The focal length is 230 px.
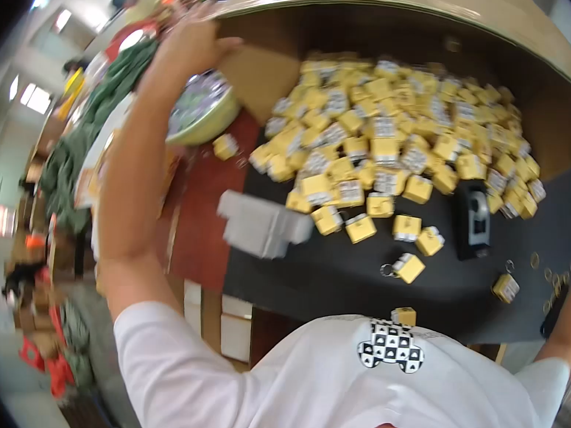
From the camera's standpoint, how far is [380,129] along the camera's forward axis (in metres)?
0.370

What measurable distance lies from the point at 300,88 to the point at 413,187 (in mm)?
357

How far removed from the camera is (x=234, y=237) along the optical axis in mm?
468

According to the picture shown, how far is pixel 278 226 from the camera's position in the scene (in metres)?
0.434

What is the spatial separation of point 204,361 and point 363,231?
32.7 centimetres

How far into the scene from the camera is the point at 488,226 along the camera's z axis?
0.302 metres

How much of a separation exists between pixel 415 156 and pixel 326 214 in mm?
198

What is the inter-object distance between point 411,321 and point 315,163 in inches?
13.17

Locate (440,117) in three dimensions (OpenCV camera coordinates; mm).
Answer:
(325, -213, 370)

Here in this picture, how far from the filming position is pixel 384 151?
1.213 feet

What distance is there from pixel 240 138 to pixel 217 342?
828mm

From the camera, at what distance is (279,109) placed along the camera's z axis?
0.515m

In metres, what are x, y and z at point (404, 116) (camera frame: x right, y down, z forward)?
(0.247, -0.211, 0.403)

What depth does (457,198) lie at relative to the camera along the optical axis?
0.346 metres

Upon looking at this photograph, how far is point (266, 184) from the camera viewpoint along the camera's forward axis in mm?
700

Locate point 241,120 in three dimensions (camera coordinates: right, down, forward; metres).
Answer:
(-0.131, -0.272, 0.617)

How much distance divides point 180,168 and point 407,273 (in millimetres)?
654

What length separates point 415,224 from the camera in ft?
1.183
